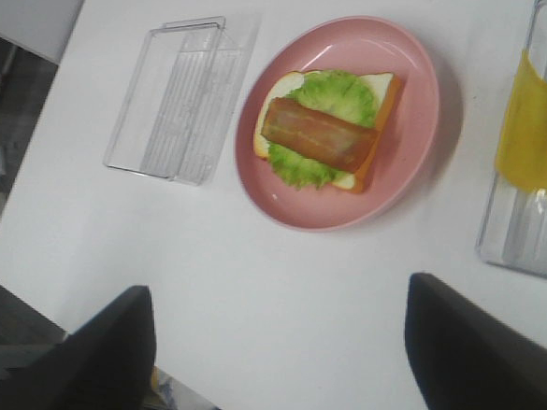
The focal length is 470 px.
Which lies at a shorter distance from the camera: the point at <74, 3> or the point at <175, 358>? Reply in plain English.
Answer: That would be the point at <175, 358>.
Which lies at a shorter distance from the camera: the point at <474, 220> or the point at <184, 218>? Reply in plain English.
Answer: That would be the point at <474, 220>.
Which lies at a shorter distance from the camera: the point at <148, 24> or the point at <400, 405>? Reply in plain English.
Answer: That would be the point at <400, 405>.
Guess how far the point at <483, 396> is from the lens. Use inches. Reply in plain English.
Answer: About 3.3 in.
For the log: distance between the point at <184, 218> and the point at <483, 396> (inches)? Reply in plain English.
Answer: They're about 19.2 in apart.
